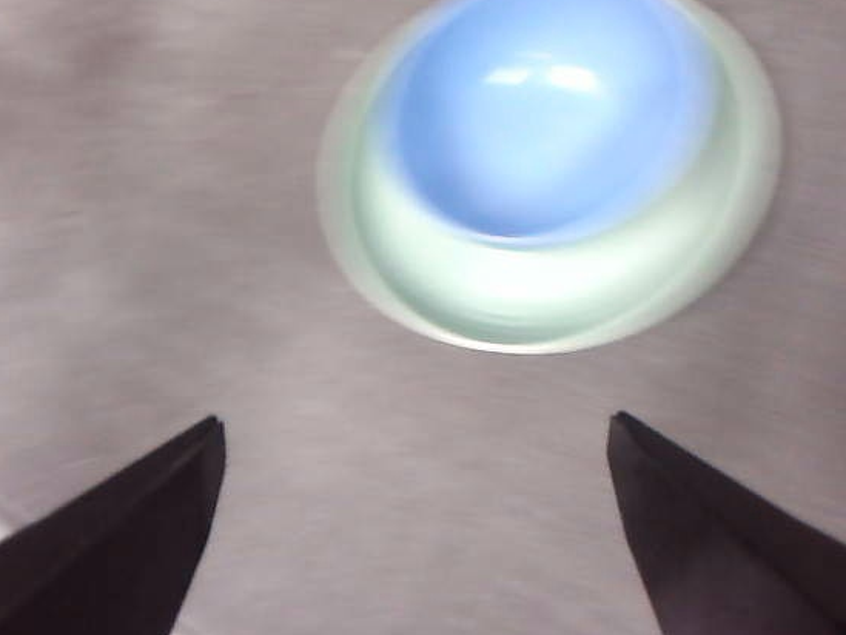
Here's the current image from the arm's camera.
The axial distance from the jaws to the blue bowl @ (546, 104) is 0.263 metres.
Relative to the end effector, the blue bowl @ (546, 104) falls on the right.
